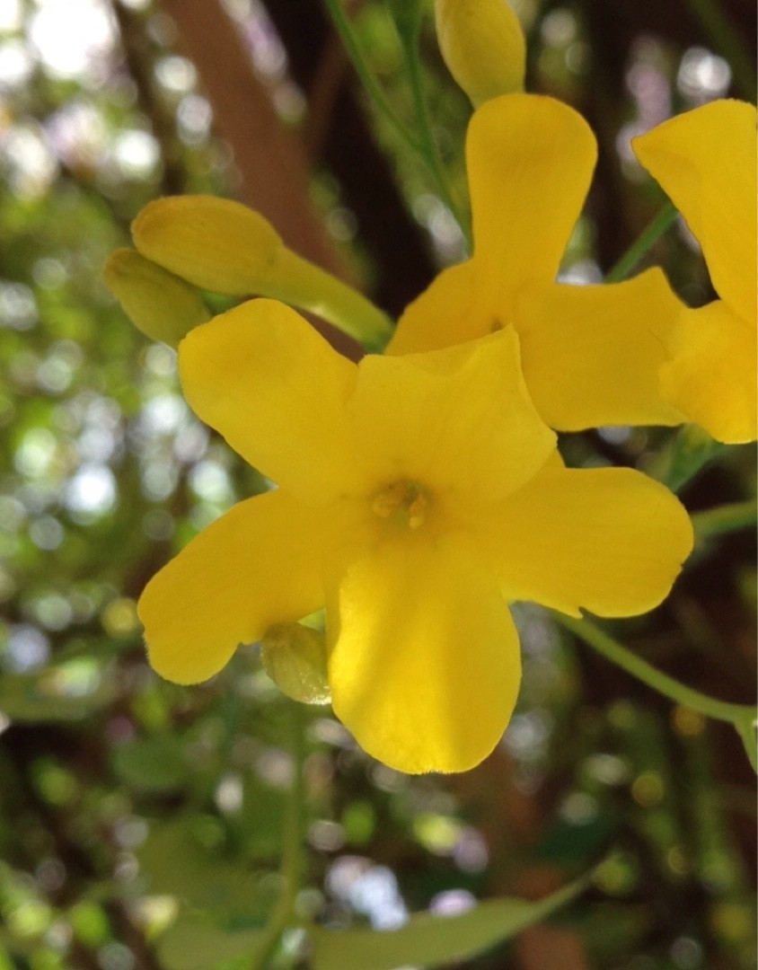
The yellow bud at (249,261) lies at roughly 12.6 cm from the camera.
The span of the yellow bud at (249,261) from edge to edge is 0.6 cm.
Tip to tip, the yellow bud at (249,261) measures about 2.1 cm.
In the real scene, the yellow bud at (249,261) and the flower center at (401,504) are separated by 2.5 cm, point to point.
